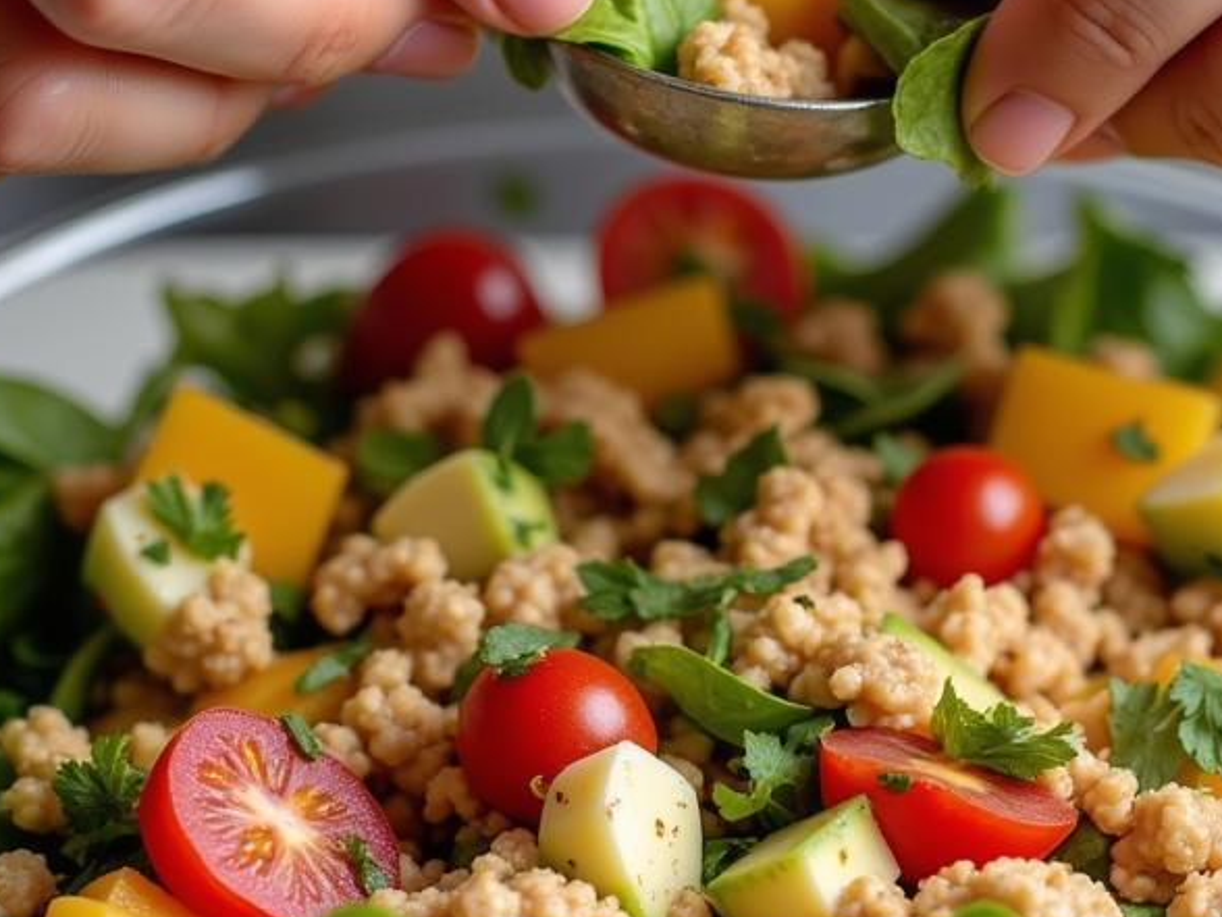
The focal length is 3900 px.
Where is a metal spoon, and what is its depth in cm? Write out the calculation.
Pixel: (724, 119)
Endpoints: (558, 84), (894, 144)
Apparent size = sqrt((894 - 558)^2 + (144 - 84)^2) = 341 px
Physical size ≈ 4.4 cm
Distance from the camera = focal length * physical size / apparent size = 3900 * 4.4 / 341 = 50.3 cm
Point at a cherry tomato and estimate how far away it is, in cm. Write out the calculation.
Pixel: (260, 830)
Endpoints: (154, 764), (364, 893)
Apparent size = sqrt((364 - 154)^2 + (893 - 764)^2) = 246 px
Physical size ≈ 3.0 cm
Distance from the camera = focal length * physical size / apparent size = 3900 * 3.0 / 246 = 47.6 cm
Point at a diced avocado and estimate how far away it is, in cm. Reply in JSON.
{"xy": [626, 834], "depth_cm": 46.8}
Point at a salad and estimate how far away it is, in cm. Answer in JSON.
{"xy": [720, 805], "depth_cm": 48.4}
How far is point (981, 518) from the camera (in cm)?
54.0
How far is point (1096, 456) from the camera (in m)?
0.568
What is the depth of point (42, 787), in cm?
50.4
